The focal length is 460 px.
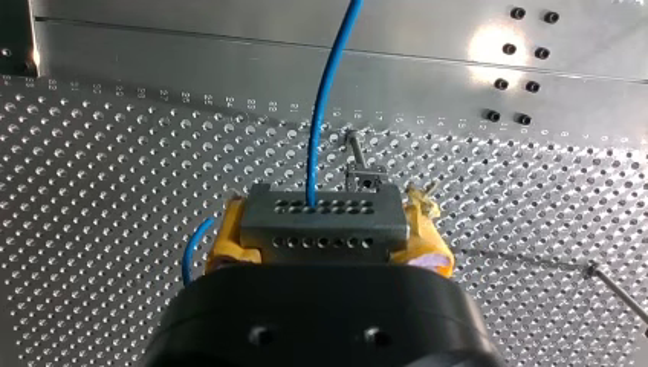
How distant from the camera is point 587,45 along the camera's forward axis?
1.366 feet

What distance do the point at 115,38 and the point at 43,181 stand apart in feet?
0.53

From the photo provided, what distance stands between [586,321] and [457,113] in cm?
29.6

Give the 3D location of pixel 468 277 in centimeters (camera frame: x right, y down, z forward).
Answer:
(15.7, 8.9, 50.7)

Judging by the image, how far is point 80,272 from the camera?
1.624 feet

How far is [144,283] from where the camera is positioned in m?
0.50

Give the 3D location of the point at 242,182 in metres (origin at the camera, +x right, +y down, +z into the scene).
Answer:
(-0.084, -0.014, 0.460)

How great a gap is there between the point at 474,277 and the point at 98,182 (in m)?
0.40

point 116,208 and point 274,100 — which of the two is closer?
point 274,100

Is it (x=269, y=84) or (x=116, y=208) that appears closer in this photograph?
(x=269, y=84)

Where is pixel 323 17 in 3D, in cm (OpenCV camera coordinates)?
(-0.2, -15.7, 40.5)

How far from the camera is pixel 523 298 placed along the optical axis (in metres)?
0.52

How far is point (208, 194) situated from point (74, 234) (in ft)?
0.49

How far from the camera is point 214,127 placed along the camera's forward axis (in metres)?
0.44

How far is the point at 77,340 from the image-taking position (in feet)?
1.73

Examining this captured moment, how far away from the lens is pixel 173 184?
0.46 m

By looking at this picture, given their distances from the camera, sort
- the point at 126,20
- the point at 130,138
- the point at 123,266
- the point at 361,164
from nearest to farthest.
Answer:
the point at 361,164 < the point at 126,20 < the point at 130,138 < the point at 123,266

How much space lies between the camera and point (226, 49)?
1.356 ft

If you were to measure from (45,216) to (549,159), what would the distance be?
1.672ft

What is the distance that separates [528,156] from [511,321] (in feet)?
0.64

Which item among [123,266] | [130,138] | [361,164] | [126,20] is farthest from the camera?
[123,266]

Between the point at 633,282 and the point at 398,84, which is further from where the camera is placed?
the point at 633,282

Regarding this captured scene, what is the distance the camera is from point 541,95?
0.43 meters
